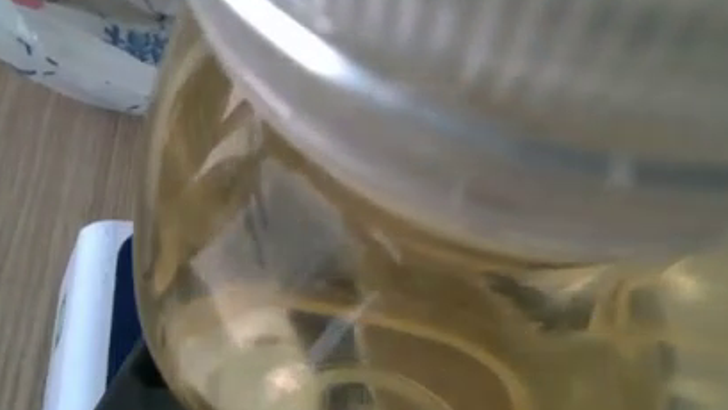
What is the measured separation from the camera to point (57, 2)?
11.22 inches

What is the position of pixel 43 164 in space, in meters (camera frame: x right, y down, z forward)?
(-0.138, -0.017, 0.248)

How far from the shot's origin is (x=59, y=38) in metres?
0.223

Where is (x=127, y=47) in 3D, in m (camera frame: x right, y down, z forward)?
(-0.119, -0.079, 0.294)

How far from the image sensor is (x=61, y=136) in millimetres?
259

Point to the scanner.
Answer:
[91,385]

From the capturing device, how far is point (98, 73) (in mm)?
232

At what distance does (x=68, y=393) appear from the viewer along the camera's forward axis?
0.544 ft

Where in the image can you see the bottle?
[477,277]

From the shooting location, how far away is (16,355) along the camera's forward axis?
0.669ft

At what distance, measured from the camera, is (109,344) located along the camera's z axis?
0.168 m

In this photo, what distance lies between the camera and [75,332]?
0.176 m
